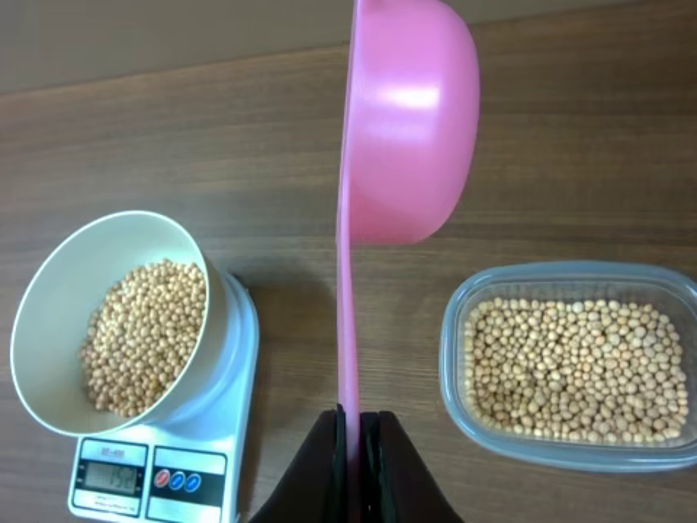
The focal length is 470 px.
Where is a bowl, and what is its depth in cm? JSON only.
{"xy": [556, 281], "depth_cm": 30.5}
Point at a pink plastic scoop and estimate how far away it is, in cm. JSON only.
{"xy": [414, 80], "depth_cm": 11.0}
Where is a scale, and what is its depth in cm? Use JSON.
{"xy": [156, 472], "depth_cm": 37.4}
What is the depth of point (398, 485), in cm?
6.3
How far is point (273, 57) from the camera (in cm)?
53.4
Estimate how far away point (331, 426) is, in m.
0.08
